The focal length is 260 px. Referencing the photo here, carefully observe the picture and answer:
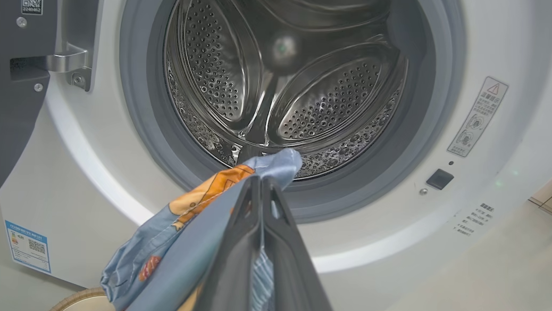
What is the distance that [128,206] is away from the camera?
294 millimetres

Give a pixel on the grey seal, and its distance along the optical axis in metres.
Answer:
(140,86), 0.225 metres

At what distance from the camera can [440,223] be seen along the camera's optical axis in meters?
0.301

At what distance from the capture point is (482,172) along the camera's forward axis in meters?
0.273

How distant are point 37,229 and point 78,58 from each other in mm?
248

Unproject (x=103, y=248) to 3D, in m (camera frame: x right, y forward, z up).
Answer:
(-0.224, 0.328, -0.122)

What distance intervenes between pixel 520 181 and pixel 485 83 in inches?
4.26

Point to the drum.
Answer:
[288, 58]

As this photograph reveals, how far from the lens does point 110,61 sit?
21.2 cm

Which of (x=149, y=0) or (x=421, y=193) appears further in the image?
(x=421, y=193)

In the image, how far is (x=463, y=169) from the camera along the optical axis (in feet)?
0.914

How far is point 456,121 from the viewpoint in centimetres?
25.6

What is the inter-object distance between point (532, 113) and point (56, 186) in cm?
47.8

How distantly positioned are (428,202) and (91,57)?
367 mm

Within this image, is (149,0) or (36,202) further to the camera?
(36,202)

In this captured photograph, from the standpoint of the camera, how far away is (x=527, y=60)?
0.223 meters

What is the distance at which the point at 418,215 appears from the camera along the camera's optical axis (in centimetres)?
31.1

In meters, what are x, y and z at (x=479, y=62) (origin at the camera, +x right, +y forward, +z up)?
(0.177, 0.229, 0.081)
